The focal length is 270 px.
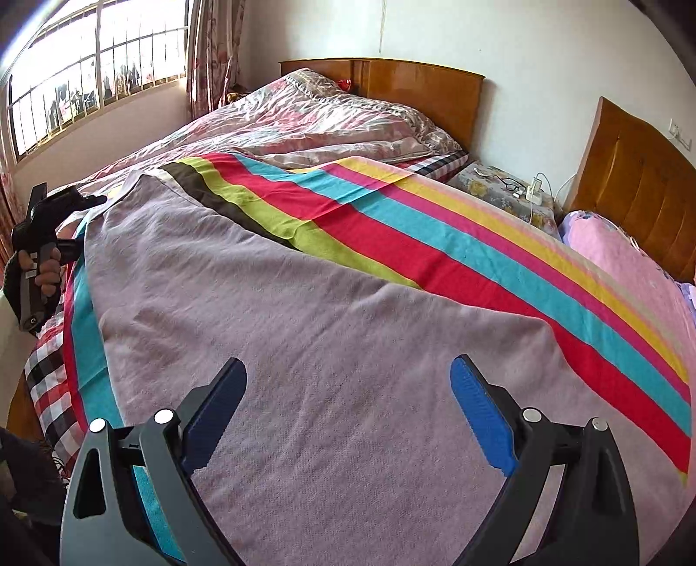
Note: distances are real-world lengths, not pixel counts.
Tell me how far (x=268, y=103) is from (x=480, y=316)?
1.711 meters

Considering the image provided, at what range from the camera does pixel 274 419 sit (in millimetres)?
153

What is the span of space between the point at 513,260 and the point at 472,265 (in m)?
0.071

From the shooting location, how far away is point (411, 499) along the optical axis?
121 mm

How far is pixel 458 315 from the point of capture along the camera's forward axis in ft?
0.665

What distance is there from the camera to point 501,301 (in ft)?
0.814

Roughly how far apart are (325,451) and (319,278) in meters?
0.136

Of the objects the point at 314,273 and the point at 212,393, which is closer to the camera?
the point at 212,393

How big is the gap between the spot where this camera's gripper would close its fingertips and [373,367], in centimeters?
5.6

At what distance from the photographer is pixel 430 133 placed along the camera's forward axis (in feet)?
3.840

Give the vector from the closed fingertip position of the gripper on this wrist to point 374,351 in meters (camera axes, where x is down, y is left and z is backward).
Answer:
(0.009, -0.016, -0.060)

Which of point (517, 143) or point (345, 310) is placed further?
point (517, 143)

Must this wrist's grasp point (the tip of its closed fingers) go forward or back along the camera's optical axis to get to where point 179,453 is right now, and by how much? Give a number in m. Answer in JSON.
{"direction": "back", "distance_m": 0.075}

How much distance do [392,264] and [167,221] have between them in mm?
281

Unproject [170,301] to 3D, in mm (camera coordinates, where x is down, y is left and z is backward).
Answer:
(12, 164, -206)

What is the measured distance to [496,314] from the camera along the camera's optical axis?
19.9 centimetres

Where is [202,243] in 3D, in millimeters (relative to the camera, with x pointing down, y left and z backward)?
(-49, 160, -256)

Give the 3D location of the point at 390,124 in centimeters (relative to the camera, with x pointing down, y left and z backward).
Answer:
(-75.5, -18.4, -107.3)

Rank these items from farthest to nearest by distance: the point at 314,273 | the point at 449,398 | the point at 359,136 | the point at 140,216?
the point at 359,136 → the point at 140,216 → the point at 314,273 → the point at 449,398

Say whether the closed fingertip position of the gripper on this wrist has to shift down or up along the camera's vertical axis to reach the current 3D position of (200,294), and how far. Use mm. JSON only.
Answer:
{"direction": "up", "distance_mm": 31}

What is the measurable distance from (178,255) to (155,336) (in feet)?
0.329

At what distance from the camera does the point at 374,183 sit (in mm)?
409

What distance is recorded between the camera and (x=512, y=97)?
927 millimetres

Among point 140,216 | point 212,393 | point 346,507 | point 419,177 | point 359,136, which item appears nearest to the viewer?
point 212,393

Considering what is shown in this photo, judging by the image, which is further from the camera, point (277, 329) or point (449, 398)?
point (277, 329)

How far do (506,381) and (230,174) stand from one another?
20.40 inches

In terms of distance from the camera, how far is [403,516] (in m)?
0.113
